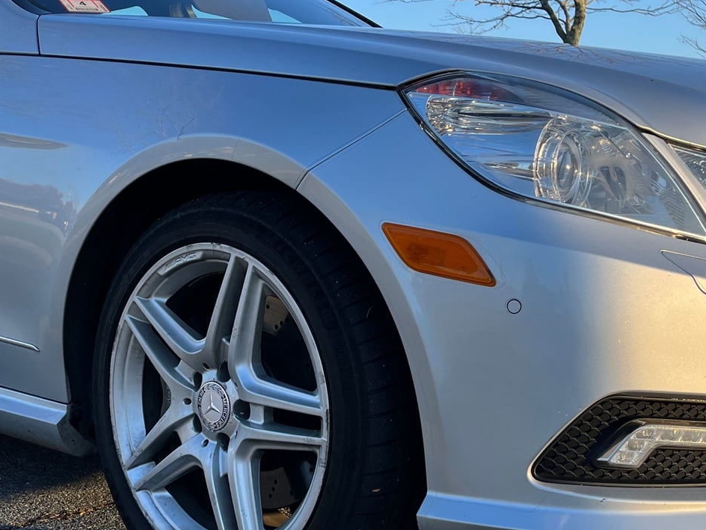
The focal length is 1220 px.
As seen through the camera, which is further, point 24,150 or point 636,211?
point 24,150

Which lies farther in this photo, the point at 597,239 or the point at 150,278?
the point at 150,278

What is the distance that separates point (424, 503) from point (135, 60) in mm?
1104

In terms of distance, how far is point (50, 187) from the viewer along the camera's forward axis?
2.57 meters

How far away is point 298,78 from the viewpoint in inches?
89.4

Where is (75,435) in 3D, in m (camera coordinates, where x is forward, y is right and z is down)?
(2.63, -0.61, 0.37)

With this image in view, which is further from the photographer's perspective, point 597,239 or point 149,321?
point 149,321

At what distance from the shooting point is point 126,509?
252cm

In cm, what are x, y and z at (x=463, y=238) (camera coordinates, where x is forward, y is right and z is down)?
(199, 18, -4)

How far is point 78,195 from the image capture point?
8.25ft

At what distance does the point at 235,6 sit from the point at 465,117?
5.22 ft

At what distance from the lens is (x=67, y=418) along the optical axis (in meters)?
2.62

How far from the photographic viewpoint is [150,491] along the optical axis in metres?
2.50

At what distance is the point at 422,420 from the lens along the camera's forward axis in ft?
6.74

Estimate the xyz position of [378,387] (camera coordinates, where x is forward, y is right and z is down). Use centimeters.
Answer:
(208, 4, 21)

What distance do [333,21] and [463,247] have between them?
6.23 ft

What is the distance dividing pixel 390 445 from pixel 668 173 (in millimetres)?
647

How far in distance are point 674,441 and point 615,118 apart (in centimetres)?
54

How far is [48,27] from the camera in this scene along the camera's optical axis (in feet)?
8.95

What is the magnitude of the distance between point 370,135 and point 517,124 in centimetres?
25

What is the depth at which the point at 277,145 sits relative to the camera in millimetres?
2226
